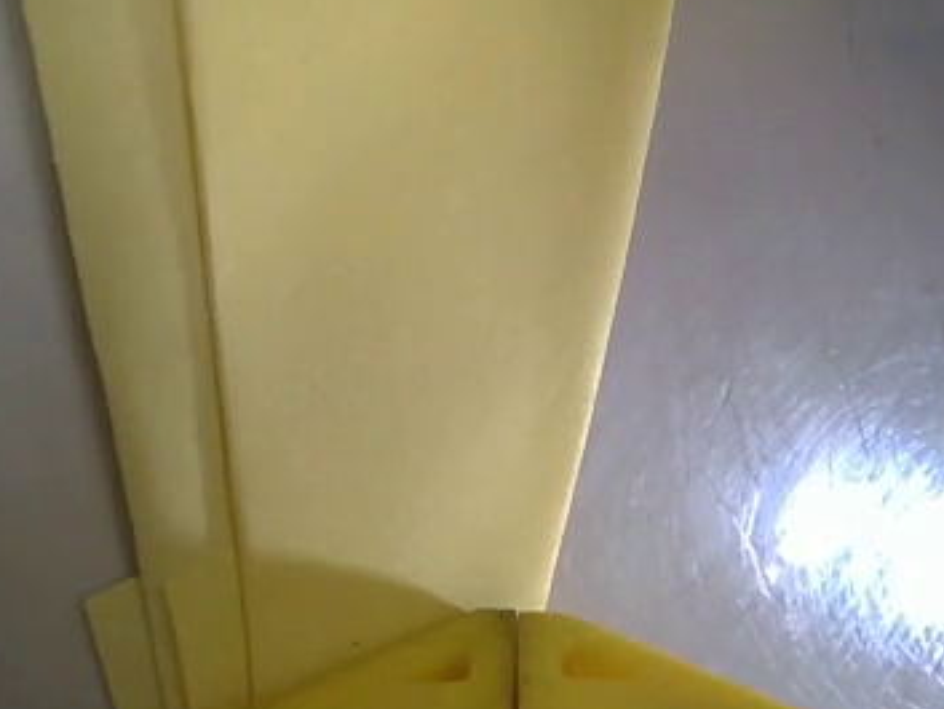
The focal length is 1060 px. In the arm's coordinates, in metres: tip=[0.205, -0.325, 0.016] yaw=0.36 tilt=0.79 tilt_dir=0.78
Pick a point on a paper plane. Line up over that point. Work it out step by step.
Paper plane: at (418, 226)
Going straight down, the gripper lands at: (498, 658)
Offset right in the picture ≈ -0.009 m
Offset up in the picture ≈ 0.040 m
Picture right, in the arm's axes = (cos(yaw), sin(yaw)) = (cos(0.36), sin(0.36)) = (0.936, 0.352)
Picture up, in the arm's axes = (-sin(yaw), cos(yaw)) = (-0.352, 0.936)
Move = offset right · picture right + offset up · picture up = -0.009 · (0.936, 0.352) + 0.040 · (-0.352, 0.936) = (-0.023, 0.034) m
Goal = tip + move = (0.205, -0.325) + (-0.023, 0.034) = (0.182, -0.291) m
Distance to move = √((-0.023)² + 0.034²) = 0.041 m
Lined up to begin with (within 0.02 m)? 0.041 ≥ 0.02, so no
